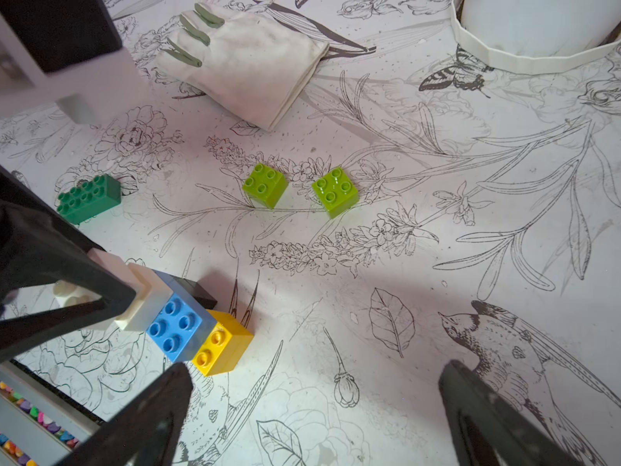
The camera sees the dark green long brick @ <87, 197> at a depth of 11.8 in.
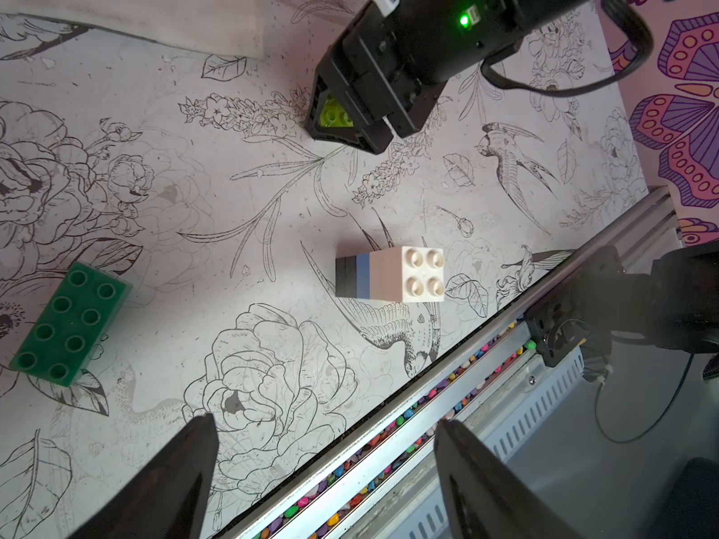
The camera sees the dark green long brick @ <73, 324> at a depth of 6.4 in.
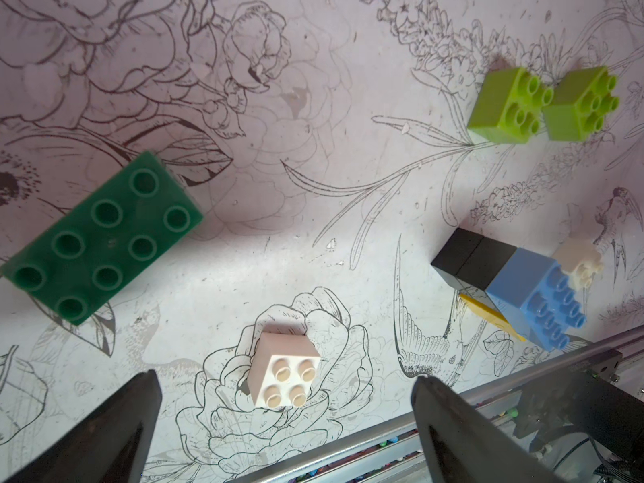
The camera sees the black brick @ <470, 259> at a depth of 7.5 in.
